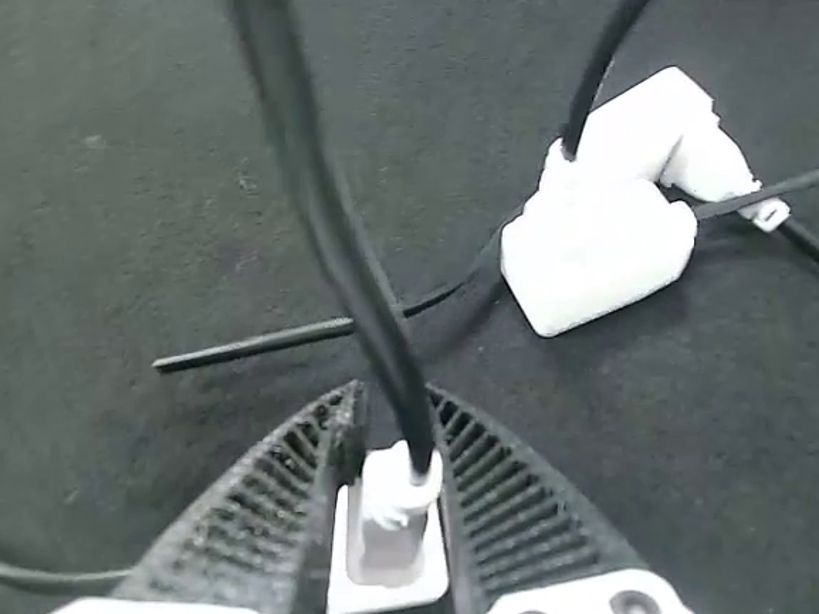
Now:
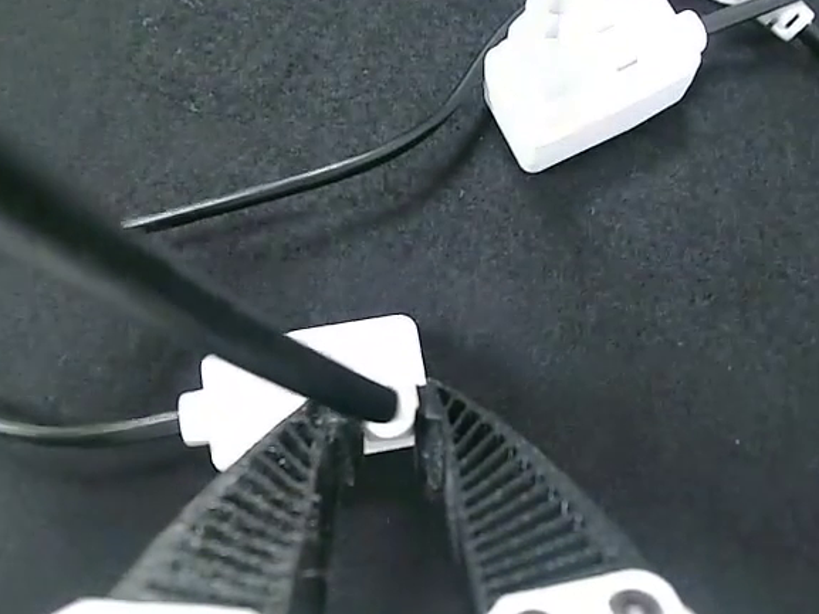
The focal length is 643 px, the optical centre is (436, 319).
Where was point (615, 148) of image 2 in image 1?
[621, 316]
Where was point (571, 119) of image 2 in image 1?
[581, 285]
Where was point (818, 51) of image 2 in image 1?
[797, 242]
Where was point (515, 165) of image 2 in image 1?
[530, 329]
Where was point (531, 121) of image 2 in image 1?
[545, 285]
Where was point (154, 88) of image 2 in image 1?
[209, 254]
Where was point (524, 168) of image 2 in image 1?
[538, 332]
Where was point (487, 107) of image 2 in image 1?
[503, 277]
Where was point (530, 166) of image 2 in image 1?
[544, 330]
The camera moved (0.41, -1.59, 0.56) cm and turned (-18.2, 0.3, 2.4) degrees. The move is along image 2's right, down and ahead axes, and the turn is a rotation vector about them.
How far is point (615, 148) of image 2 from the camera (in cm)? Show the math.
Same point in image 1: (621, 316)
Lens distortion: small
Without the rotation = (621, 316) rotated by (18.2, -0.3, -2.4) degrees = (623, 96)
Parallax in y = 96 - 148 = -52 px
Pixels from centre = 96 - 319 = -223 px
Depth = (focal length · move down - pixels from centre · move ahead) / parallax = (643 · (-1.59) - (-223) · 0.56) / (-52) = (-1022.37 - (-124.88)) / (-52) = -897.49 / (-52) = 17.3 cm
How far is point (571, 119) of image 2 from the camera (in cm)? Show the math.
Same point in image 1: (581, 285)
Lens distortion: small
Without the rotation = (581, 285) rotated by (18.2, -0.3, -2.4) degrees = (582, 63)
Parallax in y = 63 - 119 = -56 px
Pixels from centre = 63 - 319 = -256 px
Depth = (focal length · move down - pixels from centre · move ahead) / parallax = (643 · (-1.59) - (-256) · 0.56) / (-56) = (-1022.37 - (-143.36)) / (-56) = -879.01 / (-56) = 15.7 cm
